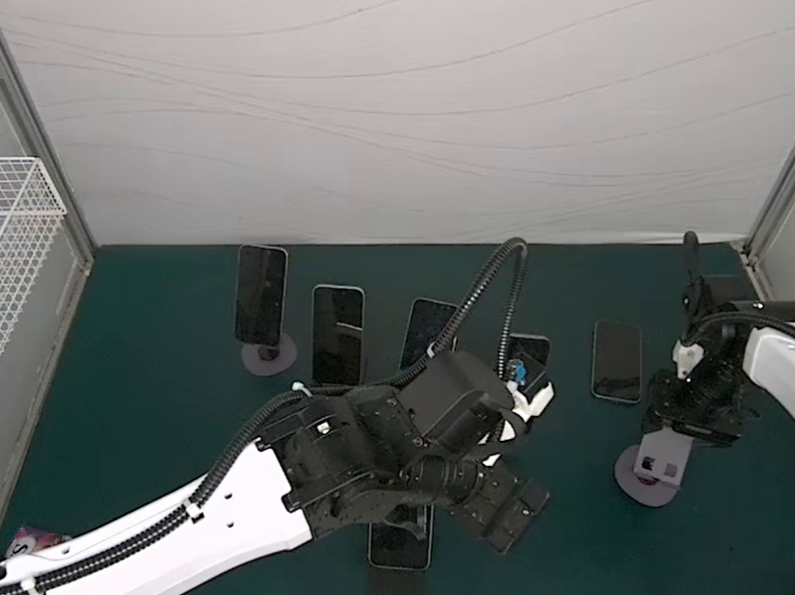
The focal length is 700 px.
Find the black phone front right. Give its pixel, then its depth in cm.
(618, 348), 110.3 cm
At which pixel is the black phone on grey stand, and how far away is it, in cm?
(435, 318), 97.4 cm
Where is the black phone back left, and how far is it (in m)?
(263, 321), 1.028 m
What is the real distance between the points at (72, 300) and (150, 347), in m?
0.208
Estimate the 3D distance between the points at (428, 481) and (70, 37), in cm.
82.0
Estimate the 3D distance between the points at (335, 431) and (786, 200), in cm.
102.2
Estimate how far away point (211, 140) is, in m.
1.098
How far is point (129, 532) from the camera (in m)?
0.432
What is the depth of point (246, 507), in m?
0.436
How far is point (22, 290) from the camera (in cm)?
74.0
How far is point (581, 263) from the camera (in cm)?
123.7
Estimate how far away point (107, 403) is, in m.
1.034
